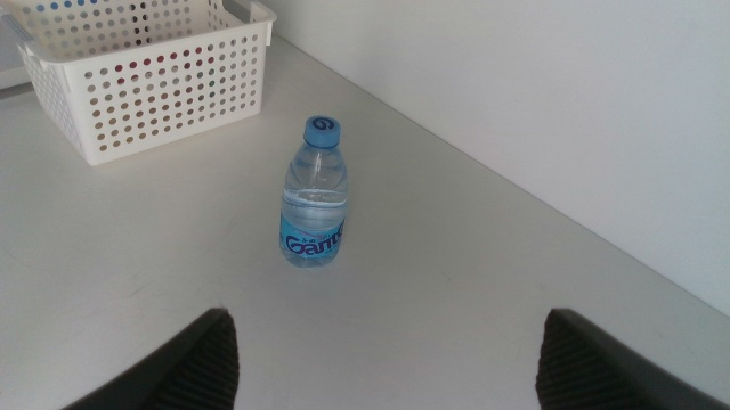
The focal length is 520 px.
State the lateral offset of the bottle seen at (315, 186) with respect to the gripper tips.
Best guess: 52 mm to the left.
Given the gripper's current pointing direction, how far ahead of the fingertips is the bottle seen at (315, 186)?
Approximately 338 mm.
Would the blue cap seen at (323, 125) remain out ahead of the end effector after it moves 600 mm forward? Yes or no?
no
Say whether the blue cap seen at (323, 125) is left of the gripper. Yes or no?
yes
